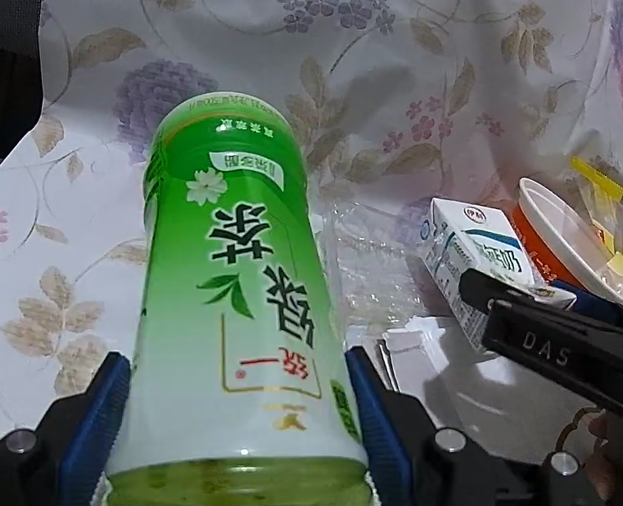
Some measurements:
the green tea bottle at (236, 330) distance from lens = 89 millimetres
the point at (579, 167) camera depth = 331 millimetres
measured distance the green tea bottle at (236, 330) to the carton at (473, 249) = 186 millimetres
